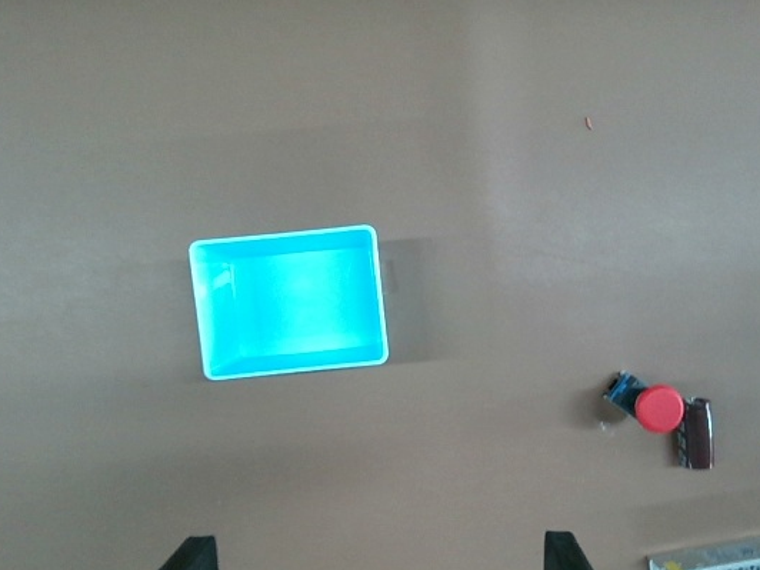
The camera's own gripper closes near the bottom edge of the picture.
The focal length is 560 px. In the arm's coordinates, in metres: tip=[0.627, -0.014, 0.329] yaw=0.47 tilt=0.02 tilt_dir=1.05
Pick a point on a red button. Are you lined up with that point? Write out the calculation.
Red button: at (660, 403)
Spot straight below the gripper: (400, 378)
Offset right in the picture ≈ 0.207 m
Offset up in the picture ≈ -0.013 m
Picture right, in the arm's axes = (cos(yaw), sin(yaw)) = (cos(0.47), sin(0.47)) = (0.892, 0.453)
Picture up, in the arm's axes = (-sin(yaw), cos(yaw)) = (-0.453, 0.892)
Move = offset right × picture right + offset up × picture up = 0.207 × (0.892, 0.453) + (-0.013) × (-0.453, 0.892) = (0.191, 0.082) m
Target = tip + move = (0.627, -0.014) + (0.191, 0.082) = (0.818, 0.068) m
Distance to move = √(0.191² + 0.082²) = 0.208 m
Lined up (within 0.02 m)? 0.208 ≥ 0.02, so no
